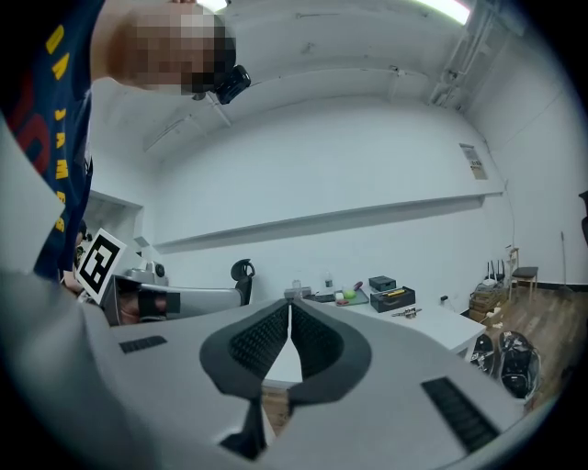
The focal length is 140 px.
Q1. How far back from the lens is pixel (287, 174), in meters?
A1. 1.303 meters.

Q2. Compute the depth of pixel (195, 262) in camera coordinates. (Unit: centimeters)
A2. 153.3 centimeters.

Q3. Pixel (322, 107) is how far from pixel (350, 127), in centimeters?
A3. 48.5 centimeters.

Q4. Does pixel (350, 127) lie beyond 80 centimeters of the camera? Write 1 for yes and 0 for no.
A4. 1

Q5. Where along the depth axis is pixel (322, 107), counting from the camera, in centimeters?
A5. 137.1 centimeters.

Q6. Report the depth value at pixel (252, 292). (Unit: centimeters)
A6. 135.3 centimeters.

